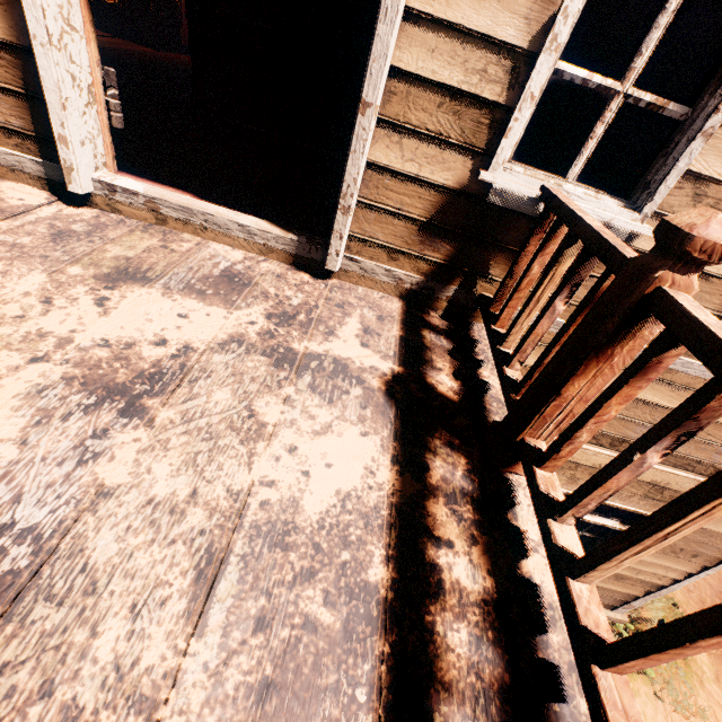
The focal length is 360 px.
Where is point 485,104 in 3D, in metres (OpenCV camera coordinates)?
(0.63, -1.30, 1.83)

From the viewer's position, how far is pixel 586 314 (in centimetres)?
126

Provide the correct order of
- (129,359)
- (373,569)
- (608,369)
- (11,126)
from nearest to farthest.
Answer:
1. (373,569)
2. (608,369)
3. (129,359)
4. (11,126)

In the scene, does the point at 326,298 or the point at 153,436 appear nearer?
the point at 153,436

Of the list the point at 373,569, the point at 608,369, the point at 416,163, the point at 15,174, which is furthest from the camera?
the point at 15,174

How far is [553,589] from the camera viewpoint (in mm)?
1250

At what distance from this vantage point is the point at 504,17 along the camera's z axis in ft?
5.32

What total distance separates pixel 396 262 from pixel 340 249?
39 cm

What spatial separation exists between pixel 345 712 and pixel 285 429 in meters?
0.86

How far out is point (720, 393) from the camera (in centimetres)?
81

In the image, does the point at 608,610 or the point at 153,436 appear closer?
the point at 153,436

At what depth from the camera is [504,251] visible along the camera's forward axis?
7.45 ft

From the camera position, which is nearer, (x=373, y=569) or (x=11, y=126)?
(x=373, y=569)

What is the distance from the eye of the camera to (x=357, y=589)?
3.57 ft

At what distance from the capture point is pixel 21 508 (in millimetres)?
1018

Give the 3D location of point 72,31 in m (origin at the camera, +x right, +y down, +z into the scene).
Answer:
(-1.50, -1.72, 1.88)

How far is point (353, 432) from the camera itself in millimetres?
1534

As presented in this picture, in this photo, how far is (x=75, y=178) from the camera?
2.18 metres

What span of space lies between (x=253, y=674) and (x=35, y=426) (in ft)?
3.38

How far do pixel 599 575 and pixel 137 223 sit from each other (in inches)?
116

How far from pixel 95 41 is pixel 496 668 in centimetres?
339

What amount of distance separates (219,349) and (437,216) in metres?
1.47

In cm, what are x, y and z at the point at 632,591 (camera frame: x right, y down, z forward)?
(365, 310, 485)
